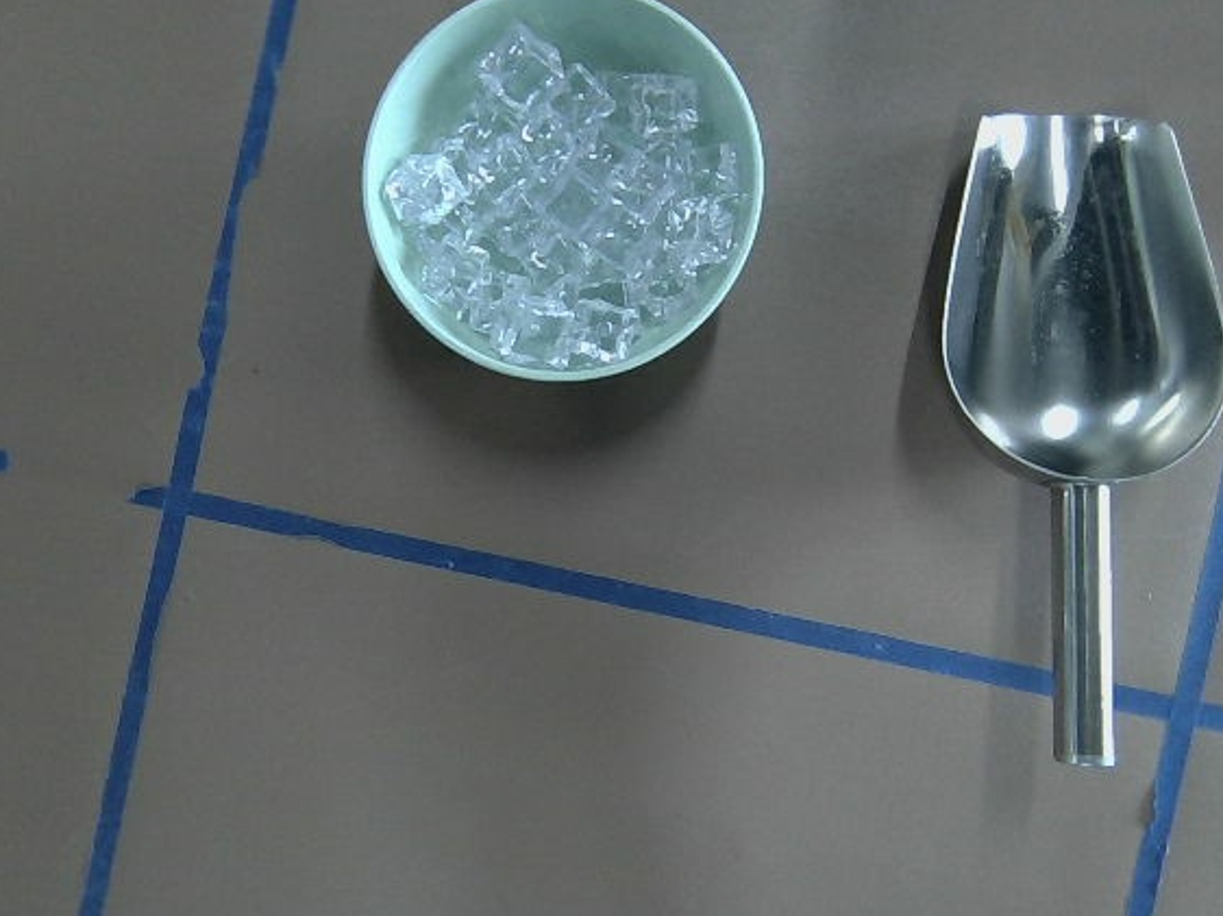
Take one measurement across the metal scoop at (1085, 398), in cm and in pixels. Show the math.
Real size ≈ 23.5 cm
Opposite edges: (1085, 116), (1085, 764)
Size in pixels = 764 - 116 = 648 px
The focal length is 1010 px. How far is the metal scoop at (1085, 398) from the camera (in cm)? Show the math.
Distance from the camera = focal length × real size / size in pixels = 1010 × 23.5 / 648 = 36.6 cm
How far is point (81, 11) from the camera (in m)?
0.403
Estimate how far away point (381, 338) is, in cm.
39.9
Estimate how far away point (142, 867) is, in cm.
40.4
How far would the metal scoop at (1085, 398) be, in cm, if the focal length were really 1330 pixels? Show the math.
Distance from the camera = focal length × real size / size in pixels = 1330 × 23.5 / 648 = 48.2 cm
